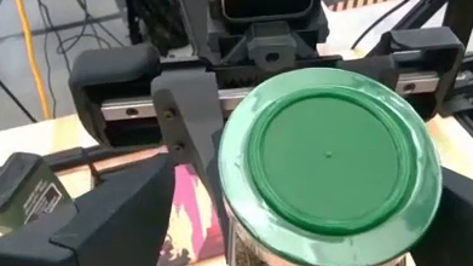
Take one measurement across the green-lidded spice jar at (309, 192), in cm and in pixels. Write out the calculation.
True size ≈ 4.1 cm
Edges: (226, 201), (439, 179)
Size in the image = √((439 - 226)² + (201 - 179)²) = 214 px
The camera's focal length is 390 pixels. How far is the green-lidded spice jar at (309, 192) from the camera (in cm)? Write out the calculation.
Depth = focal length × true size / size in the image = 390 × 4.1 / 214 = 7.5 cm
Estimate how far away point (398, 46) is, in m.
0.18
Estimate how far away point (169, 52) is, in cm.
215.5
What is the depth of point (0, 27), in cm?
256.0
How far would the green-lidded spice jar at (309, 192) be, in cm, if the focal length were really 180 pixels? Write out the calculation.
Depth = focal length × true size / size in the image = 180 × 4.1 / 214 = 3.4 cm
